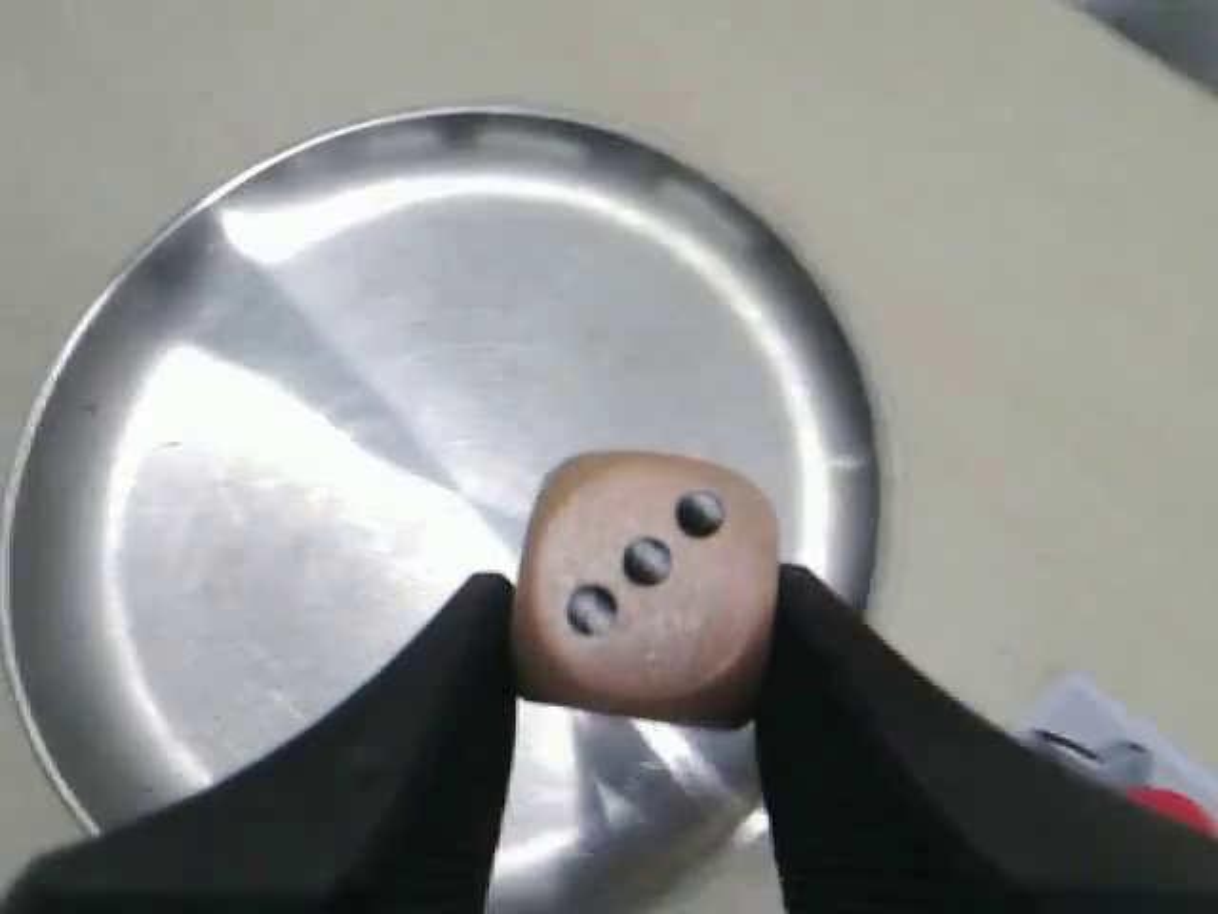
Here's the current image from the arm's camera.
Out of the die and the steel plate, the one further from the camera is the steel plate.
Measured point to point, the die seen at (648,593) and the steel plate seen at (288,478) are 20.9 cm apart.
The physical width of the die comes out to 2.9 cm.
